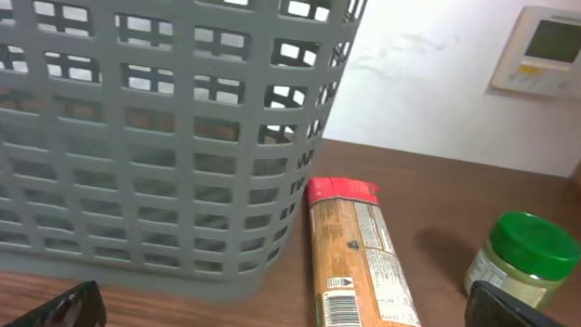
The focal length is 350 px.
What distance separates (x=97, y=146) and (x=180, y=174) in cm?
4.9

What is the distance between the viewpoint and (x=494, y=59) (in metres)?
0.558

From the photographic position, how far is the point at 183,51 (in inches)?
6.54

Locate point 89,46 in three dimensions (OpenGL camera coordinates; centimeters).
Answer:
(-9.6, 5.6, -16.6)

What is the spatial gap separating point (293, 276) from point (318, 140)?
155mm

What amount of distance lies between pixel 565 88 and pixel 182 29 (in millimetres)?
651

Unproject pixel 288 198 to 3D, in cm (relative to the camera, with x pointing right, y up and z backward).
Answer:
(-0.2, -2.5, -24.7)

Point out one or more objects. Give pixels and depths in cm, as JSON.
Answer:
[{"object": "wall thermostat", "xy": [555, 48], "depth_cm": 54.3}]

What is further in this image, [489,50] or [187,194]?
[489,50]

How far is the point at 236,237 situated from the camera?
0.805 ft

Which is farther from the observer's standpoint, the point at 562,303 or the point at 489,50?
the point at 489,50

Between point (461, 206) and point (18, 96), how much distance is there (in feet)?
1.672

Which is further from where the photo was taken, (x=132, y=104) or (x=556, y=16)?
(x=556, y=16)

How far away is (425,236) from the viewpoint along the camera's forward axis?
422 mm

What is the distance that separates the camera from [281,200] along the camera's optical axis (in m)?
0.242

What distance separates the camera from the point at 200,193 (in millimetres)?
226

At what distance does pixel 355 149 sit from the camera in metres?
0.610

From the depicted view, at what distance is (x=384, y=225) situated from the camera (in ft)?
1.251
